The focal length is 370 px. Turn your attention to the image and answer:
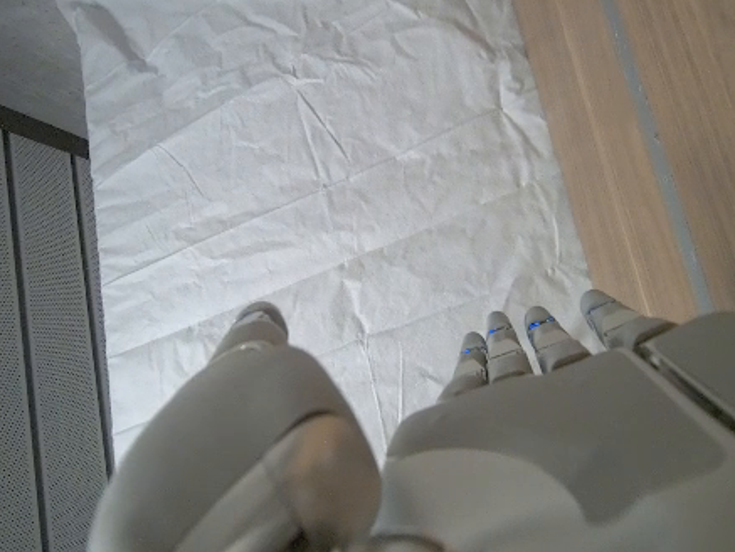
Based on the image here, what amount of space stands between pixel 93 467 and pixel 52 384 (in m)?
0.287

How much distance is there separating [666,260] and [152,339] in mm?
761

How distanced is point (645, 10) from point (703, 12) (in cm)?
5.7

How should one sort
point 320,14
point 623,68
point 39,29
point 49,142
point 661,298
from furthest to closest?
point 49,142 → point 39,29 → point 320,14 → point 661,298 → point 623,68

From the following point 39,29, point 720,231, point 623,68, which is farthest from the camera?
point 39,29

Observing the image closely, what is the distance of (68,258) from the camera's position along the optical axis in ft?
4.825

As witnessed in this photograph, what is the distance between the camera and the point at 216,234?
68.2 centimetres

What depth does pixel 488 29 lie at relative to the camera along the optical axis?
1.753 feet

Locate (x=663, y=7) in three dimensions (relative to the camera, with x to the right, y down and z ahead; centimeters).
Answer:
(15.9, -13.2, 18.5)

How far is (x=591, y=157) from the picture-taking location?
0.350 metres

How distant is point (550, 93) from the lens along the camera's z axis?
0.446 m

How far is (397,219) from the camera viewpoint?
56.8 centimetres

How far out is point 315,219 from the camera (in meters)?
0.616

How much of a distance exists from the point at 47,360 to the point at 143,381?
0.892 meters

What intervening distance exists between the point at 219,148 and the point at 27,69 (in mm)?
1038

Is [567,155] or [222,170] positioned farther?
[222,170]

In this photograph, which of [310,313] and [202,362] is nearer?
[310,313]

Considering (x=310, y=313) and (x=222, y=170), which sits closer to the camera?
(x=310, y=313)

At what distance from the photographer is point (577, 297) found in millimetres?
470

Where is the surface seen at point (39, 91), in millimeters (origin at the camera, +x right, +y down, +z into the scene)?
(-1068, -557, 1380)

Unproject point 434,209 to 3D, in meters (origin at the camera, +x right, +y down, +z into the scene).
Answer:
(0.103, -0.091, 0.549)

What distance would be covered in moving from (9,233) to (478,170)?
1.514 meters

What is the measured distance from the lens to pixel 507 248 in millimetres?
506
